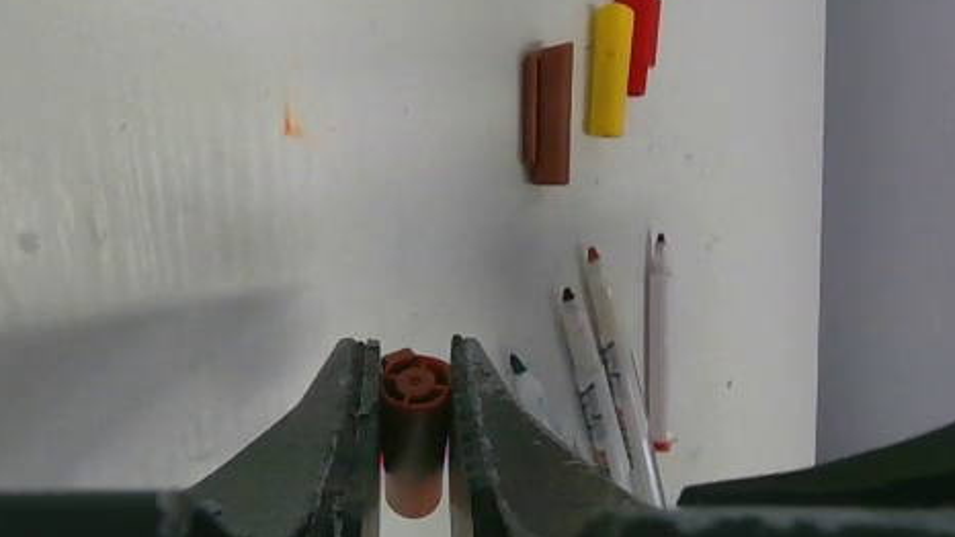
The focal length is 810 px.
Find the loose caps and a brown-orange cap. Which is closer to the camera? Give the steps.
Loose caps: pixel (548, 113), depth ≈ 23.1 cm
Brown-orange cap: pixel (414, 456), depth ≈ 13.2 cm
Compare the depths: 13.2 < 23.1
Answer: brown-orange cap
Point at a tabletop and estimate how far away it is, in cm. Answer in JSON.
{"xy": [70, 5], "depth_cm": 13.1}
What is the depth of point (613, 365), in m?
0.281
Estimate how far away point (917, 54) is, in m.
0.473
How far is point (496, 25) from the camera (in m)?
0.220
